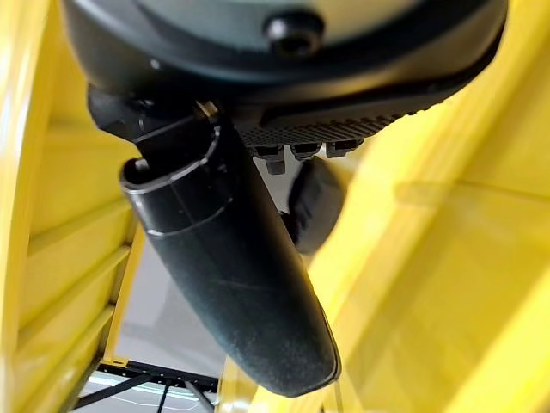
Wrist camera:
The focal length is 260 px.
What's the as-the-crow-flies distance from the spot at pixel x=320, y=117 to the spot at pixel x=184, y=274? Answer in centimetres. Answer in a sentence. Measured in 3D, the distance from the spot at pixel x=320, y=117 to the spot at pixel x=184, y=274 is 5.5 centimeters.
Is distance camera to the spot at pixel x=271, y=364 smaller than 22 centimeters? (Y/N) Y.
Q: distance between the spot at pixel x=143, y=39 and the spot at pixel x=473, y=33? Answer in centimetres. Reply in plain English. Straight-line distance, the spot at pixel x=143, y=39 to the spot at pixel x=473, y=33: 6.8 centimeters.
